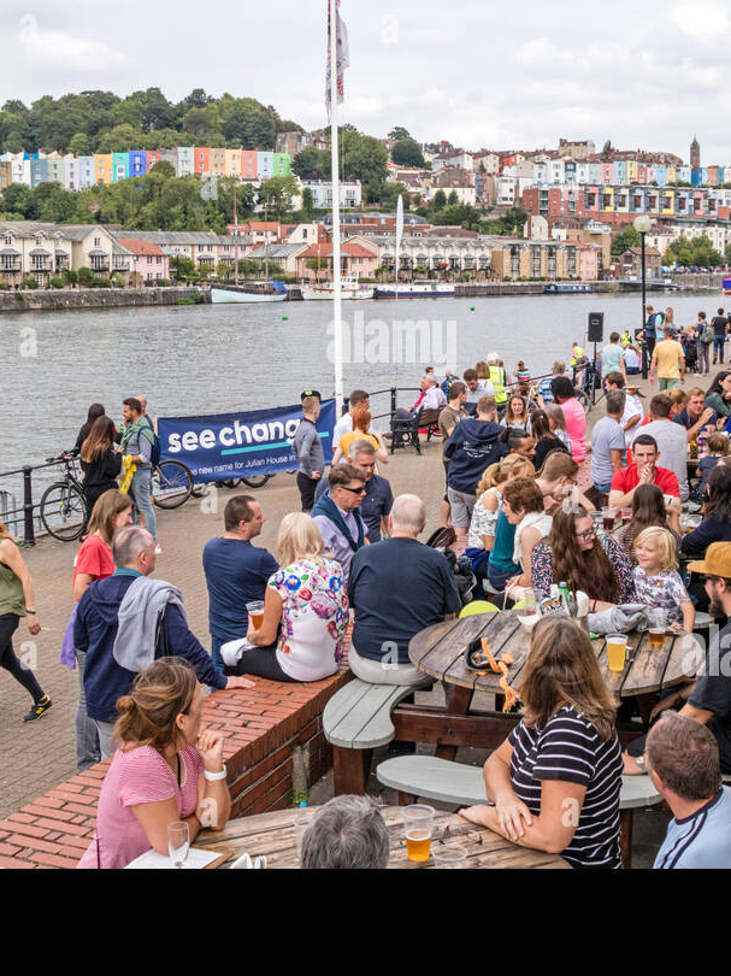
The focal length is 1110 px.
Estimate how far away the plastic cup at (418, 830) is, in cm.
360.4
